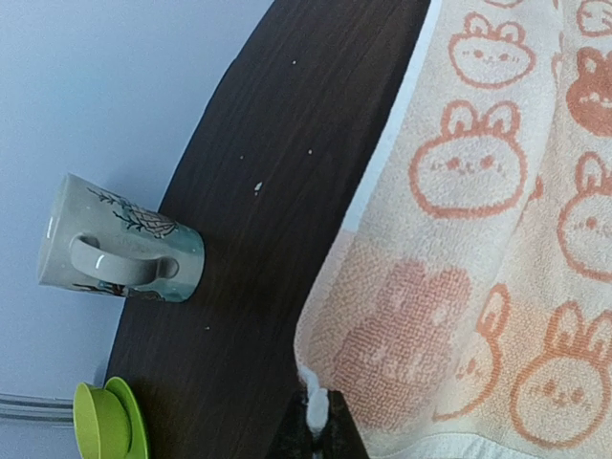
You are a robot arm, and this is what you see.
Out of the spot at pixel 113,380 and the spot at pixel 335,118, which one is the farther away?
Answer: The spot at pixel 113,380
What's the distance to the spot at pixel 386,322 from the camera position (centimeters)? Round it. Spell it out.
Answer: Sixteen centimetres
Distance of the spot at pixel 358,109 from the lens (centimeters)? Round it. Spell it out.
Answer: Twenty-two centimetres
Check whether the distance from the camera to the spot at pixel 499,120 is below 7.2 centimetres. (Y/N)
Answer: N
